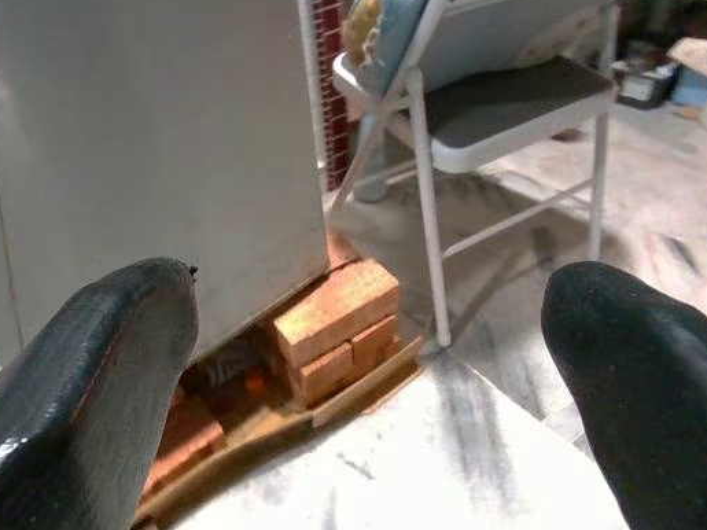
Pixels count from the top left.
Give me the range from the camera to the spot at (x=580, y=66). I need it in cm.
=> Roughly 96.5 cm.
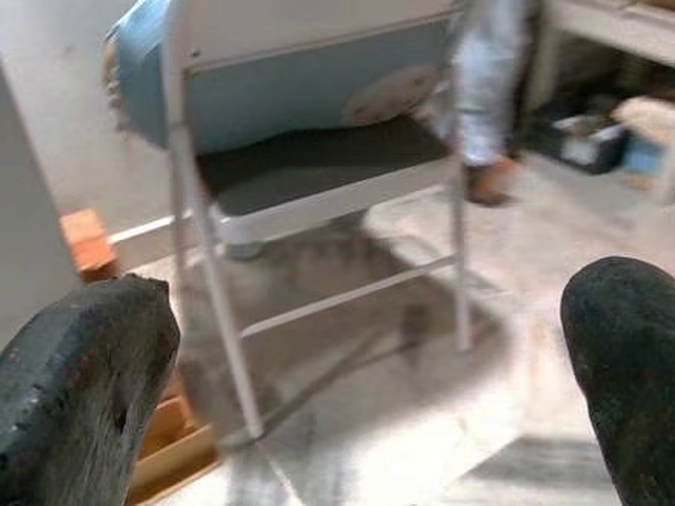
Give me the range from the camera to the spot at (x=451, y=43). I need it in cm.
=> Roughly 86.8 cm.
